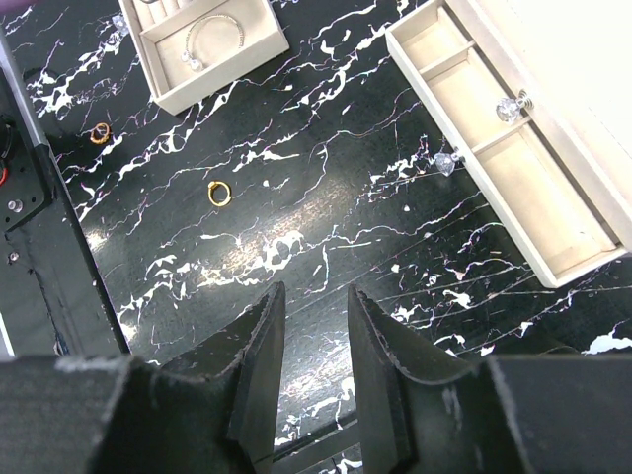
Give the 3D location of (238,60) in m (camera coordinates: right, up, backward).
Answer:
(-0.073, 0.162, -0.345)

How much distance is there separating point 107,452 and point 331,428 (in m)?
0.311

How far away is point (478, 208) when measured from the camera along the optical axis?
0.979 ft

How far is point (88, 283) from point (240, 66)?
0.262 meters

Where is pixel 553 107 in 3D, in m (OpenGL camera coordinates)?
(0.141, 0.081, -0.232)

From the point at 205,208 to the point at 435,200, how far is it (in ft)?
0.677

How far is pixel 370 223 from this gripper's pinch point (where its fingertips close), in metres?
0.179

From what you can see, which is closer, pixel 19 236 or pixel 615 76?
pixel 615 76

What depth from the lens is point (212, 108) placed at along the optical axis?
14.63 inches

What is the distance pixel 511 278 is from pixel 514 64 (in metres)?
0.148

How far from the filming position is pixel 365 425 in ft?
0.301

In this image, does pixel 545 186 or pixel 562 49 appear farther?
pixel 545 186

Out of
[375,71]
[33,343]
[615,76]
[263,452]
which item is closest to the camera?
[263,452]

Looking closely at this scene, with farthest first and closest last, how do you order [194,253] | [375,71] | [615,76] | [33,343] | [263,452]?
1. [33,343]
2. [194,253]
3. [375,71]
4. [615,76]
5. [263,452]

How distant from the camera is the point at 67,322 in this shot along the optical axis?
0.388 metres

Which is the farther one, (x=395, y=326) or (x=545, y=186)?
(x=545, y=186)

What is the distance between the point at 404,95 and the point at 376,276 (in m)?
0.153

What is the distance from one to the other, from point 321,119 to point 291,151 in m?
0.038

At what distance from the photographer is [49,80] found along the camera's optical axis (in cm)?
43.2

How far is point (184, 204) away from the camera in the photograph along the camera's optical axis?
1.209 ft

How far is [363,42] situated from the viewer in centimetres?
33.7

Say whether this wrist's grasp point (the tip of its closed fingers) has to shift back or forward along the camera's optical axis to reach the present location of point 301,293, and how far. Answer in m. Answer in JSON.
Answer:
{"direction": "forward", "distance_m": 0.180}

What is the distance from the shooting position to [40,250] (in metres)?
0.406

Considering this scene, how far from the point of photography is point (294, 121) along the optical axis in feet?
1.138

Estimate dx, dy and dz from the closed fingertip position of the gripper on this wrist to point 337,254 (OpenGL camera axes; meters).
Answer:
(0.016, 0.008, -0.175)

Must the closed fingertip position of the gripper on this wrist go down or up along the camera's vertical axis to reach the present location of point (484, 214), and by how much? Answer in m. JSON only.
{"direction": "up", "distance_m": 0.040}

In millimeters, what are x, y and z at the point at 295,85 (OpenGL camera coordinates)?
(-22, 142, -350)
